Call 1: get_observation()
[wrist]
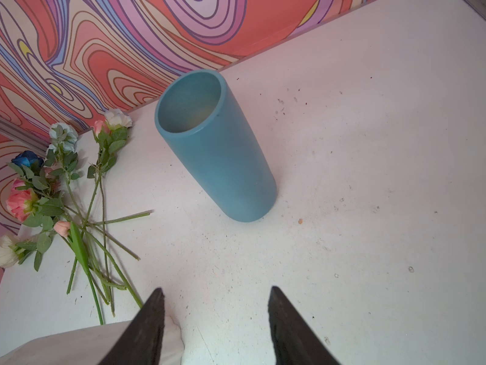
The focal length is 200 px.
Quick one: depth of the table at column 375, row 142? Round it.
34 centimetres.
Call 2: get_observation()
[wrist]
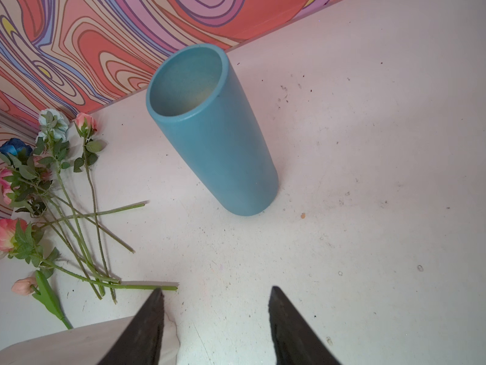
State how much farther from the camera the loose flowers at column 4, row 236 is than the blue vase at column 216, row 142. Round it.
22 centimetres.
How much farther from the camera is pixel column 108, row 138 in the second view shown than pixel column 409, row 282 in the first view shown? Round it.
24 centimetres.
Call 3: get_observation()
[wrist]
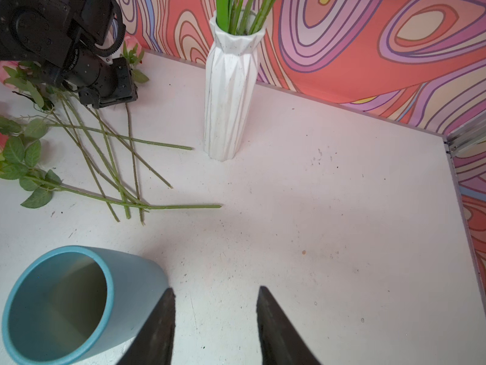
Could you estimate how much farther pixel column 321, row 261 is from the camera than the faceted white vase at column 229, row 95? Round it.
9 centimetres.
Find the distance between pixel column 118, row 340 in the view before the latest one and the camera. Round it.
6 centimetres.
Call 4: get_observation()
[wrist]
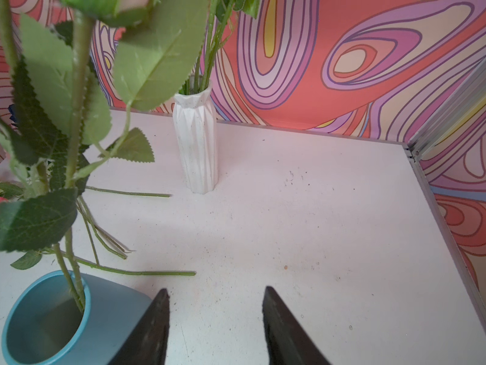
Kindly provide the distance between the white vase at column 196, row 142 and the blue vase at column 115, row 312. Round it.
27 centimetres.
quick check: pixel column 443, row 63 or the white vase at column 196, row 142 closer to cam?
The white vase at column 196, row 142.
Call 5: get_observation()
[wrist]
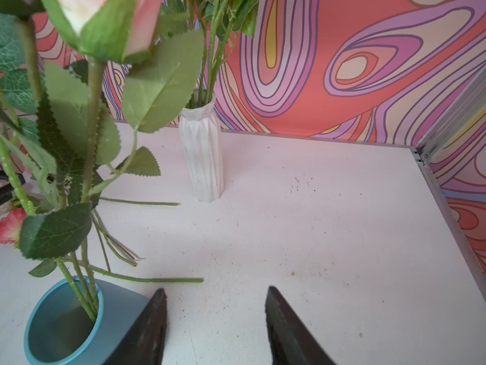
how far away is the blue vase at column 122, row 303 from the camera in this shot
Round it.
21 centimetres.
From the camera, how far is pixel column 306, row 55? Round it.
54 centimetres.
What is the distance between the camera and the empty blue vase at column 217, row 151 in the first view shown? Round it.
18 centimetres.
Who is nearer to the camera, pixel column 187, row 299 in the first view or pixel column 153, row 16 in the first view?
Pixel column 187, row 299 in the first view.
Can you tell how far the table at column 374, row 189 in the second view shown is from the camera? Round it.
30 centimetres.
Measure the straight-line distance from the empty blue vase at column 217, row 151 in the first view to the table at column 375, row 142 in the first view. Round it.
27 centimetres.
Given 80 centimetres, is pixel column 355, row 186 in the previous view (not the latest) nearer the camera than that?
Yes.
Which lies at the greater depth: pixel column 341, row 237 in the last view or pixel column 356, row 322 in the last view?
Pixel column 341, row 237 in the last view.
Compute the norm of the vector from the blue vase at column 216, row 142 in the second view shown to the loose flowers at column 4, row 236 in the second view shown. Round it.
57 centimetres.
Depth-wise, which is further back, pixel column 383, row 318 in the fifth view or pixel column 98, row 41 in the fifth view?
Pixel column 383, row 318 in the fifth view.
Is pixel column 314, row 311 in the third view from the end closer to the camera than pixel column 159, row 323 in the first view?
No.
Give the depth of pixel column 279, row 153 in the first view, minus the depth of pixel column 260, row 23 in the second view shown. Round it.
-9 centimetres.
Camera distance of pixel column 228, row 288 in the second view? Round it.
30 centimetres.
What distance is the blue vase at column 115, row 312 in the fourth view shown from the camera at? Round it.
20 centimetres.
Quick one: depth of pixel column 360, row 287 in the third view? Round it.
40 centimetres.
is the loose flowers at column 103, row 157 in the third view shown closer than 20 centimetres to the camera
No.
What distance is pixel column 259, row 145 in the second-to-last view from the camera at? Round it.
60 centimetres.
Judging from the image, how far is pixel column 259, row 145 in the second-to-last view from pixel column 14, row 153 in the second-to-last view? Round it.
55 centimetres.
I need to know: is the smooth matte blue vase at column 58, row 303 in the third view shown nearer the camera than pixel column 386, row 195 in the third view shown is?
Yes.
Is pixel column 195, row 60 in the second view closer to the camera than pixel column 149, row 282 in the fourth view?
Yes.
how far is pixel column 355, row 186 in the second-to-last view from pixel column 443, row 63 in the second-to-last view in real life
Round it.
31 centimetres.
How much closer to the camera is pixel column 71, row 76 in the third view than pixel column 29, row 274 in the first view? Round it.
19 centimetres.
